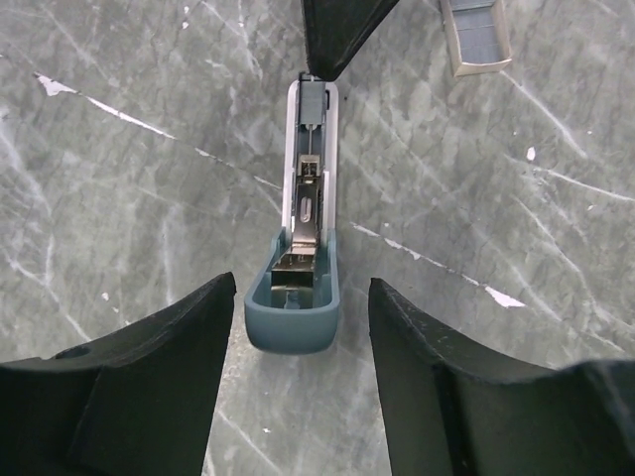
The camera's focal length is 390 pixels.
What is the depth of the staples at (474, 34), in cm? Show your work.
Physical size: about 3.6 cm
Edges: (447, 39), (507, 29)
Size in the image = sqrt((507 - 447)^2 + (39 - 29)^2) = 61 px
Distance = focal length * physical size / size in the image = 390 * 3.6 / 61 = 23.0 cm
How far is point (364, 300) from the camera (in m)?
0.221
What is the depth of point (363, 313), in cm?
22.0
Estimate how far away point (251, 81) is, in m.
0.237
